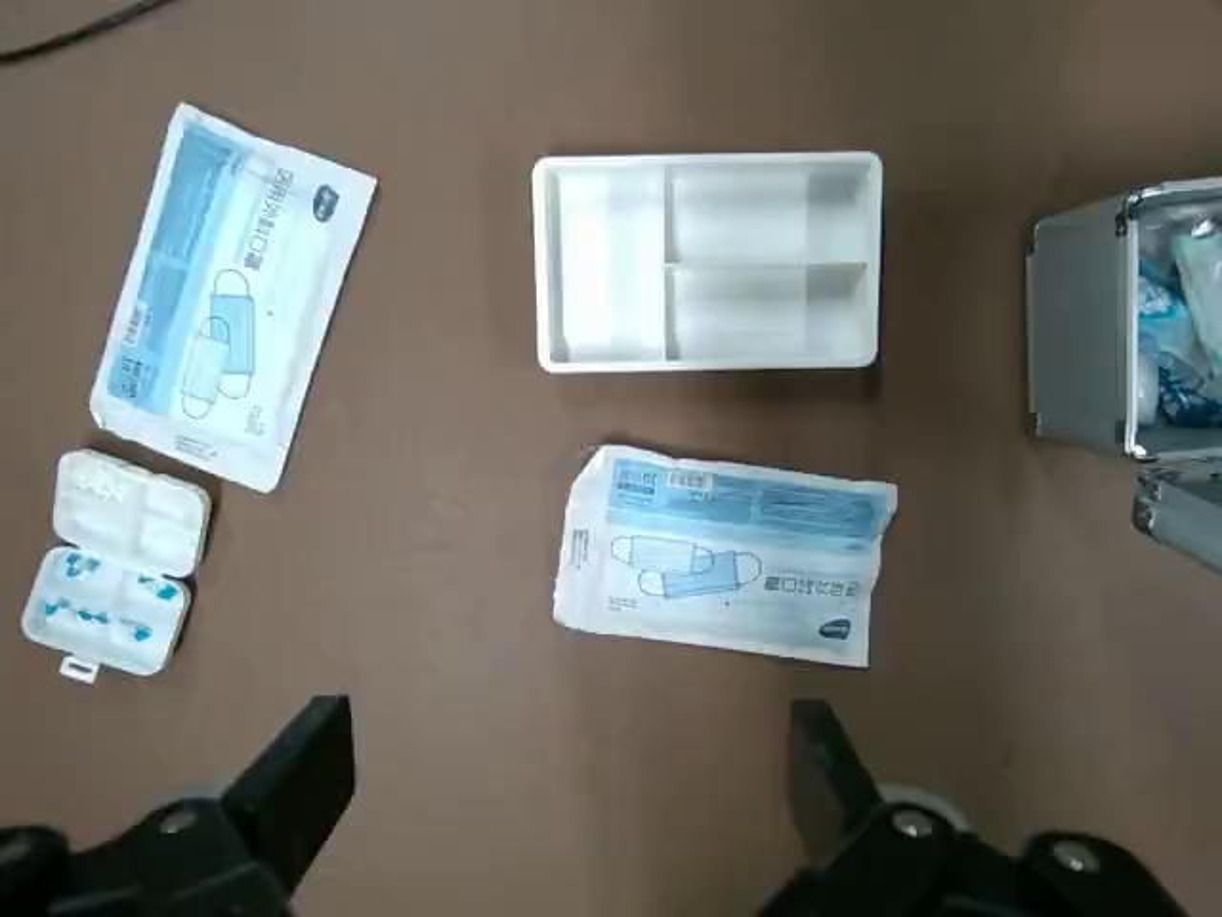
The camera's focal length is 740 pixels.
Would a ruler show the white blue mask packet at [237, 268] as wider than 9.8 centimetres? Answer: Yep.
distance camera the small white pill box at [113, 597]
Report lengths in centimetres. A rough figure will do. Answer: 56
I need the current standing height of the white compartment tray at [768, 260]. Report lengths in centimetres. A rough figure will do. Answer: 3
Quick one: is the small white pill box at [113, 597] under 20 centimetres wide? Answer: Yep.
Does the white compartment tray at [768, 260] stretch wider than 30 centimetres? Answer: Nope.
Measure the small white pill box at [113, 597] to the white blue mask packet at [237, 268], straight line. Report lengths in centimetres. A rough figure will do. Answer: 27
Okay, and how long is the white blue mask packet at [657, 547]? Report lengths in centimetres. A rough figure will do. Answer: 24
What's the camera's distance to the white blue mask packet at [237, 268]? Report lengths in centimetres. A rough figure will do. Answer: 53
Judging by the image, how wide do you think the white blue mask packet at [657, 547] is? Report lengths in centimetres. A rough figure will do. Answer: 14
